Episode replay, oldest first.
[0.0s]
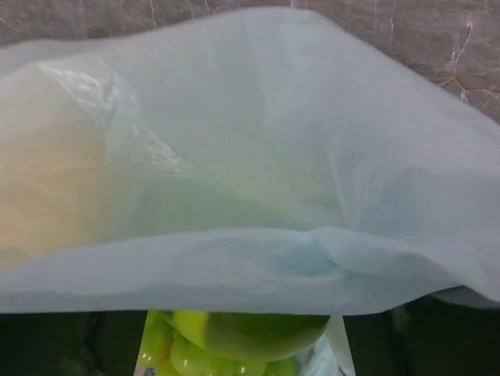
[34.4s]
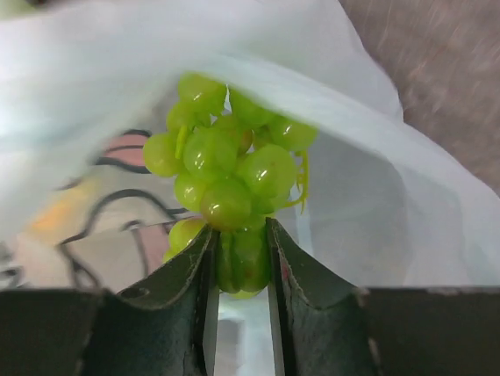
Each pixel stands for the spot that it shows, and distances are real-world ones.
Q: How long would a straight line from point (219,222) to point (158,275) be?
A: Approximately 4.0 cm.
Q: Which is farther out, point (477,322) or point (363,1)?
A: Point (363,1) is deeper.
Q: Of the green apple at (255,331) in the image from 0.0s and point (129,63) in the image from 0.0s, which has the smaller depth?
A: Going with the green apple at (255,331) in the image from 0.0s.
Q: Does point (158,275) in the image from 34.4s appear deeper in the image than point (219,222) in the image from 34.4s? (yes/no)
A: no
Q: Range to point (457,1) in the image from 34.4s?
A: Estimated at 28.2 cm.
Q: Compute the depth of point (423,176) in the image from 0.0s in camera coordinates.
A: Depth: 15.9 cm.
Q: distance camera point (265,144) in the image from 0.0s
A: Approximately 16.8 cm.
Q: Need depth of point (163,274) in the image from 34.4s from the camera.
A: The depth is 8.9 cm.
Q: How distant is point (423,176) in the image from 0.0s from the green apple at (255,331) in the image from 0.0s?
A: Somewhere around 10.9 cm.
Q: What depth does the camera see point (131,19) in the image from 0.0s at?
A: Approximately 15.4 cm.
